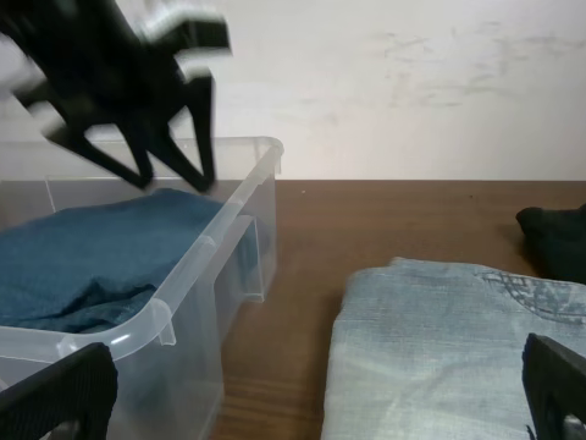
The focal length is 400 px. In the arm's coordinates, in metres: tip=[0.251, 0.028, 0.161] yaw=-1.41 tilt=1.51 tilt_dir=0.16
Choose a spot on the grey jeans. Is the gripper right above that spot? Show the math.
Grey jeans: pixel (437, 319)
Where the gripper would land: below the picture
Error right in the picture ≈ 0.085 m
Error up in the picture ≈ 0.141 m
Picture right, in the arm's axes = (cos(yaw), sin(yaw)) = (cos(-1.41), sin(-1.41)) = (0.160, -0.987)
Picture up, in the arm's axes = (-sin(yaw), cos(yaw)) = (0.987, 0.160)
Move = error right · picture right + error up · picture up = 0.085 · (0.160, -0.987) + 0.141 · (0.987, 0.160) = (0.153, -0.061) m
Goal = tip + move = (0.251, 0.028) + (0.153, -0.061) = (0.404, -0.033) m
Distance to move = √(0.153² + (-0.061)²) = 0.165 m
Lined up (within 0.02 m)? 0.165 ≥ 0.02, so no
